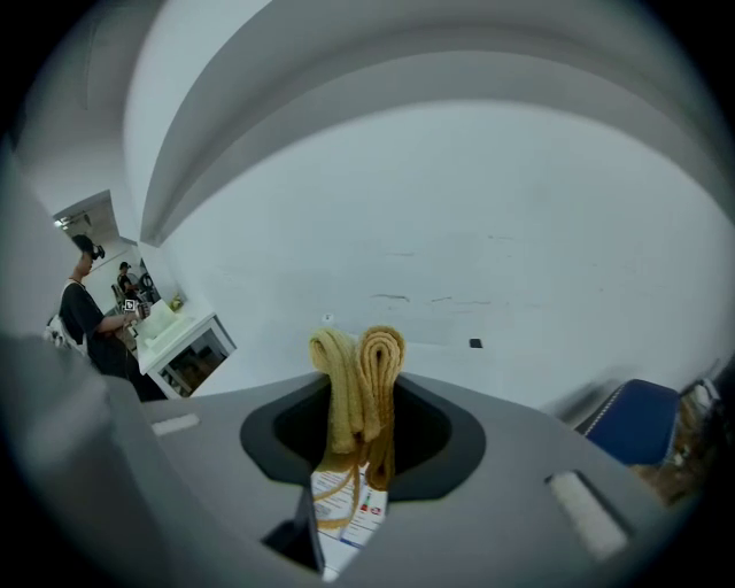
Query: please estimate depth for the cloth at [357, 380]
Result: ~87 millimeters.
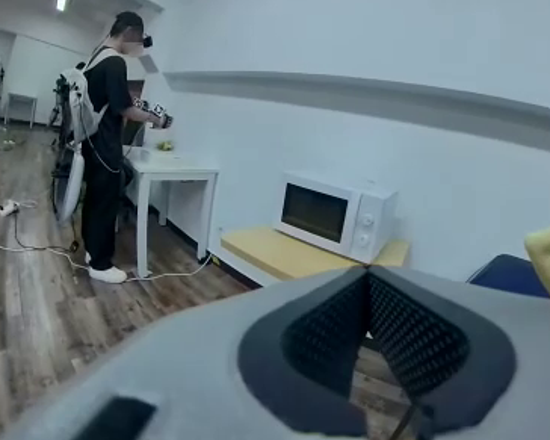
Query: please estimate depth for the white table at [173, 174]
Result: ~1597 millimeters.
